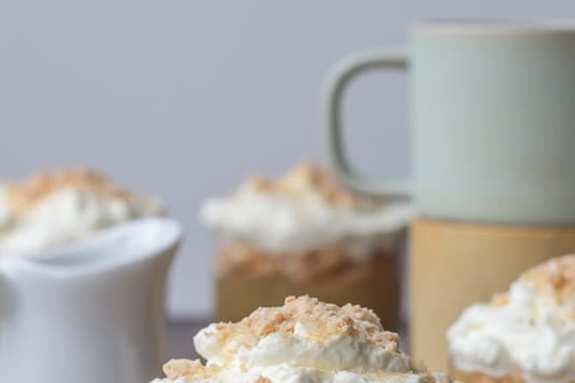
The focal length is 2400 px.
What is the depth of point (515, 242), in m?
0.821
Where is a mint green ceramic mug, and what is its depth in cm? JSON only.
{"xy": [522, 121], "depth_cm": 82.5}
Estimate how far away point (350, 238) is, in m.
0.945
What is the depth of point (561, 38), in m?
0.814
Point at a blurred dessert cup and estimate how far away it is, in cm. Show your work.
Pixel: (306, 245)
Endpoints: (206, 225), (400, 252)
Size in pixels = √((400 − 206)² + (252 − 225)²) = 196 px
Actual size ≈ 7.8 cm
Depth = focal length × actual size / size in pixels = 2400 × 7.8 / 196 = 95.5 cm
